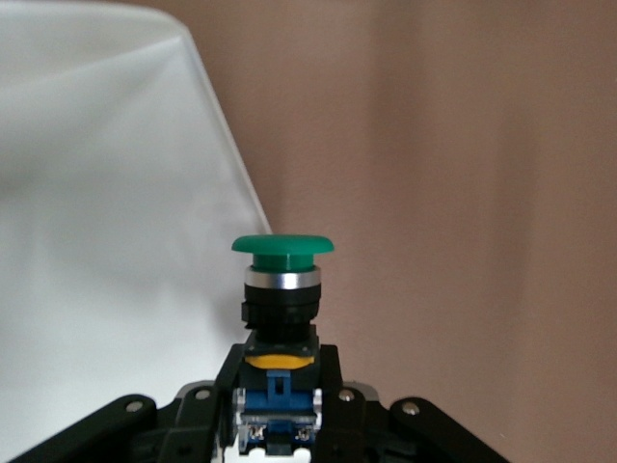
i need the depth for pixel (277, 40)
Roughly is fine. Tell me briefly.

272mm, roughly.

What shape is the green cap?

Round mushroom shape

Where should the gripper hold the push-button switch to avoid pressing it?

By the body, below the cap

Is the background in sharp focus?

No, the background looks soft and blurry.

